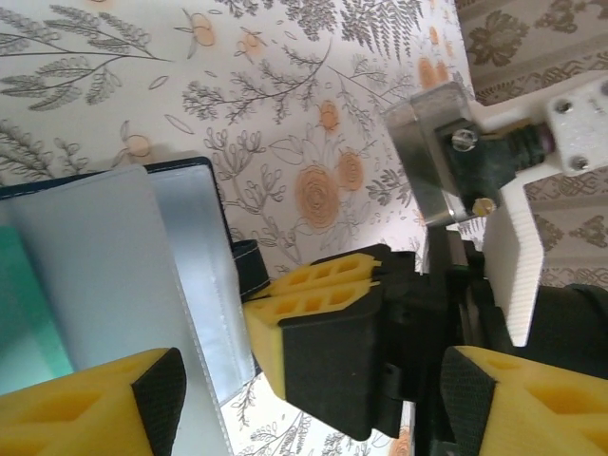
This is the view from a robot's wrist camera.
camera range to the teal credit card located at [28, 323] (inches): 4
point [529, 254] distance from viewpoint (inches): 4
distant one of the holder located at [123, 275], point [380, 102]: point [380, 102]
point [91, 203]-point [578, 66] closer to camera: point [91, 203]
